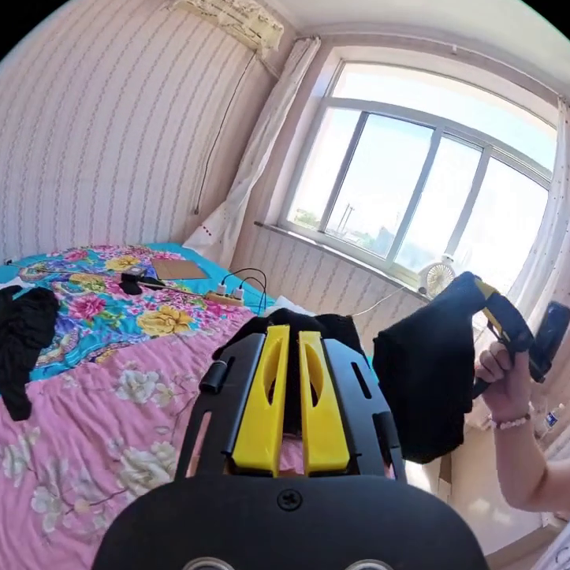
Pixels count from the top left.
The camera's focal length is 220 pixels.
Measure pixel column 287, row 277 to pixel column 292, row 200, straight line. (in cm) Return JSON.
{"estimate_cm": 83}
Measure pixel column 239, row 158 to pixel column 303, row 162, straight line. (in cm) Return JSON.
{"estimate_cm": 68}
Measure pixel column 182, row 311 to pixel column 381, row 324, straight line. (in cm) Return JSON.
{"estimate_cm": 148}
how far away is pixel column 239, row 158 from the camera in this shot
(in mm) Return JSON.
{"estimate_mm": 2199}
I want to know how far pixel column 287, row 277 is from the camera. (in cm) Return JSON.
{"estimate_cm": 218}
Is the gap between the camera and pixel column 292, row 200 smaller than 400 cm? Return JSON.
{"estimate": true}
